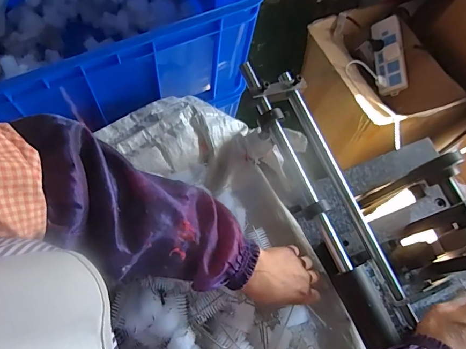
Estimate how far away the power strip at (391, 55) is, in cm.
114.7
